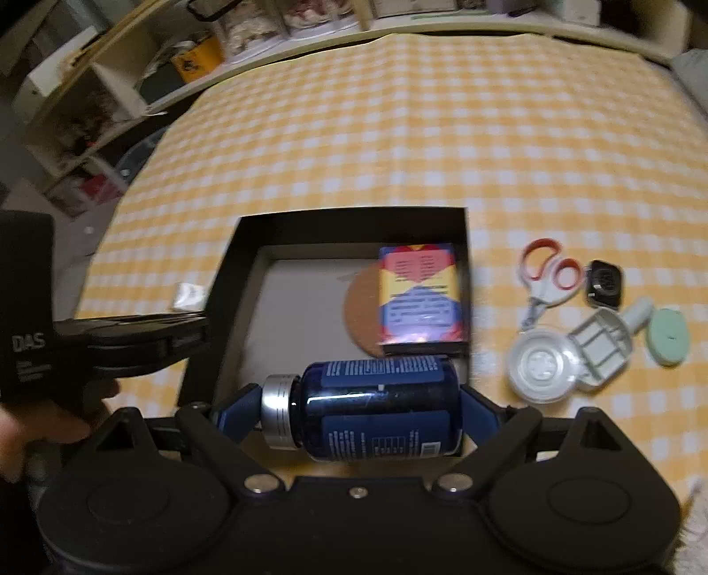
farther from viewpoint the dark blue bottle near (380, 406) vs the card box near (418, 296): card box
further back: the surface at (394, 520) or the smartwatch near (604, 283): smartwatch near (604, 283)
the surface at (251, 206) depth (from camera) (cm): 37.6
